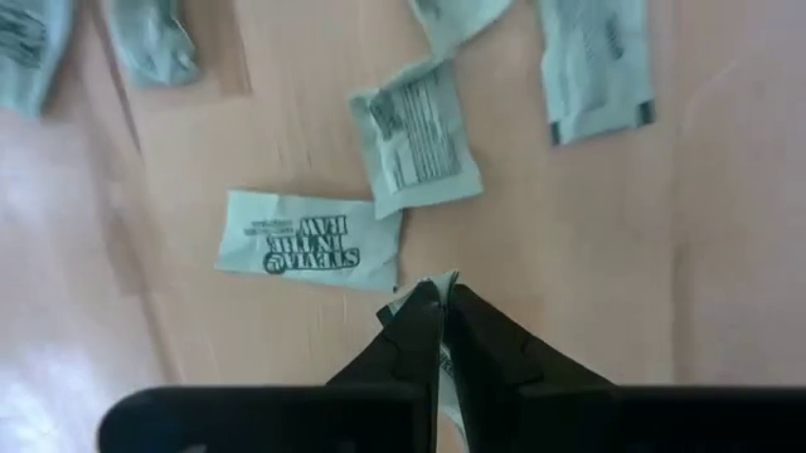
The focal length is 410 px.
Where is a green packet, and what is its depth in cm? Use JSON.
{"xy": [311, 239], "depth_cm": 13.6}
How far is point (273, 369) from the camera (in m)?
0.154
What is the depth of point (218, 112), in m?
0.134
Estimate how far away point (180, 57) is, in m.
0.126
